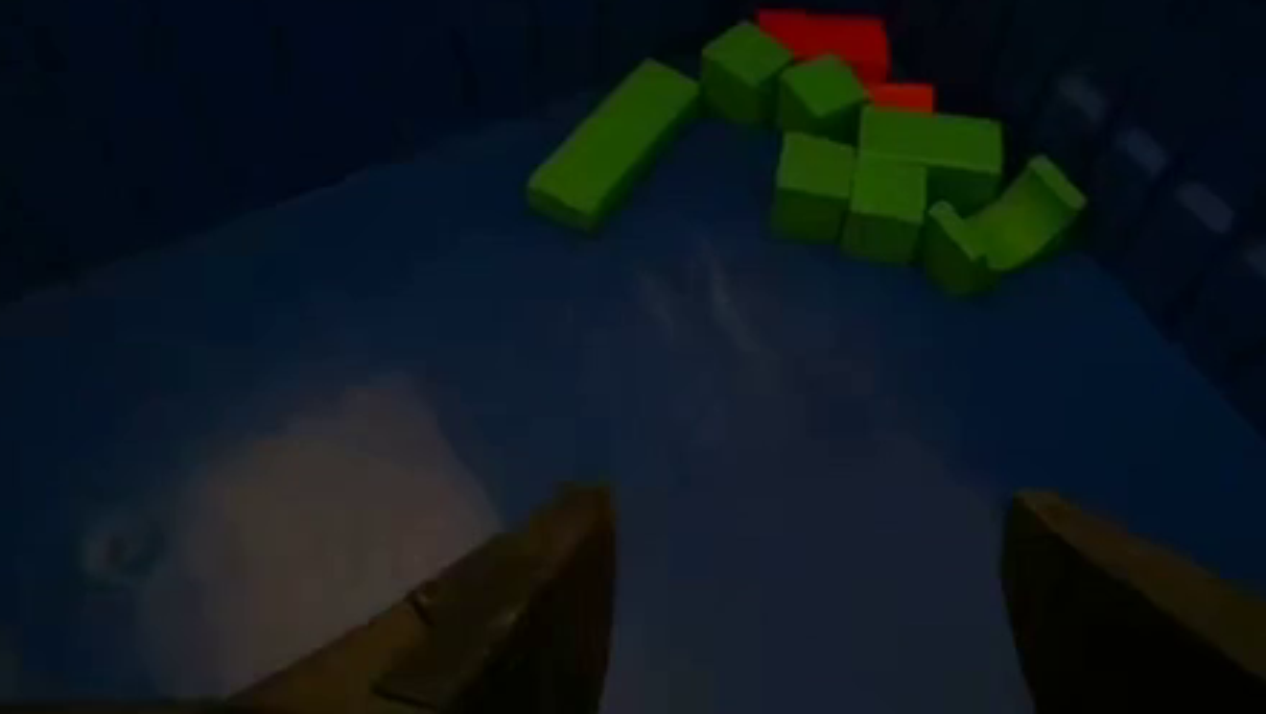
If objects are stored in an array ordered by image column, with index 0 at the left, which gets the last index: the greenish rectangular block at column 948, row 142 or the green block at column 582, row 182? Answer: the greenish rectangular block
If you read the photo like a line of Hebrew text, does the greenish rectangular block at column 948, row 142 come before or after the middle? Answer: before
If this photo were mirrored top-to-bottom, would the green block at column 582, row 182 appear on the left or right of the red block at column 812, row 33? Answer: left
